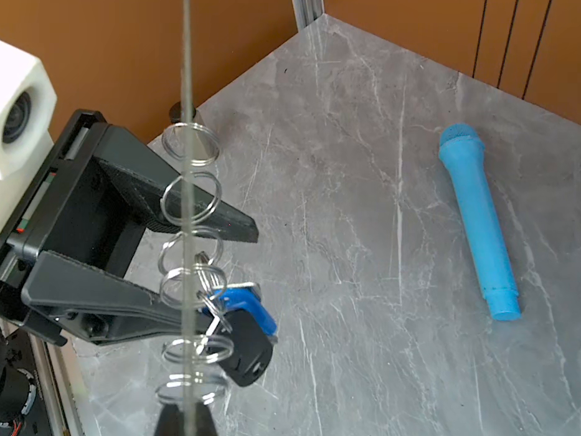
**Question:** How much distance separates the camera from point (356,325)? Give it in cm. Roughly is fine. Don't use digits.
**Answer:** Fifty-three centimetres.

**Question:** How much distance separates the camera from point (507,208)? Give it in cm. Roughly is fine. Don't use digits.
**Answer:** Fifty-eight centimetres.

**Question:** How much distance separates the camera from point (432,347)? Give it in cm. Roughly is fine. Don't use digits.
**Answer:** Fifty-one centimetres.

